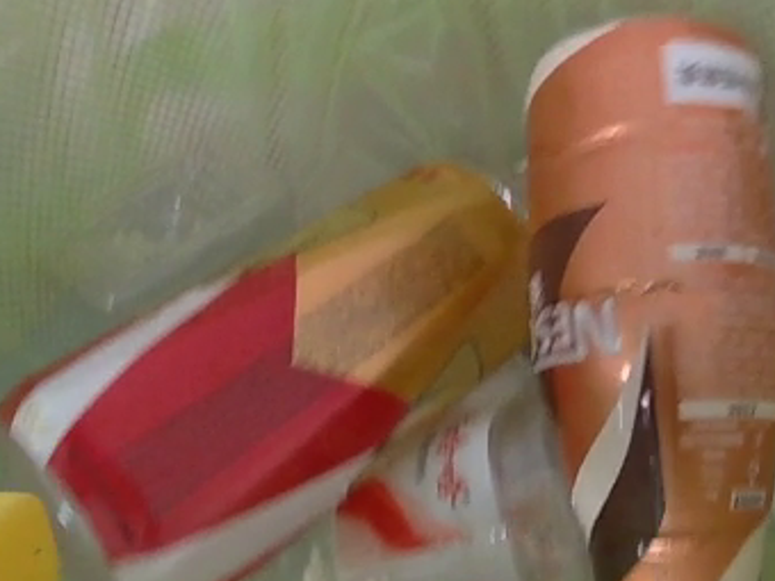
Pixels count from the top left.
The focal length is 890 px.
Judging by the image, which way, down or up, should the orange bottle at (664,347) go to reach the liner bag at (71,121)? up
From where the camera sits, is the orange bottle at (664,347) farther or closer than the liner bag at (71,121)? closer
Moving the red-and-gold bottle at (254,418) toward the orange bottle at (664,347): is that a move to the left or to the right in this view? right
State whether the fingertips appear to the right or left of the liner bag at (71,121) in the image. right
